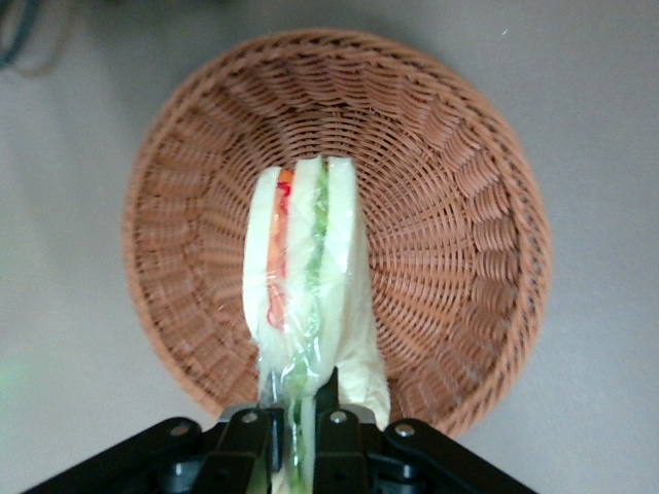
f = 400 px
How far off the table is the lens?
The camera is at 29.6 cm.
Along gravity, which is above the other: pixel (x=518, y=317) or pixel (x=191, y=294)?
It's pixel (x=518, y=317).
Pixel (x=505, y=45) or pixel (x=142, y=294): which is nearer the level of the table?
Pixel (x=505, y=45) is lower.
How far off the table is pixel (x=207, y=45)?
It's 0.0 cm up.
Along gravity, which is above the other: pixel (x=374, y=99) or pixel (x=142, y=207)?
It's pixel (x=142, y=207).
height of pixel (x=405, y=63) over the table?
Its height is 5.2 cm.
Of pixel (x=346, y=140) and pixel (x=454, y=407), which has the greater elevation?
It's pixel (x=454, y=407).
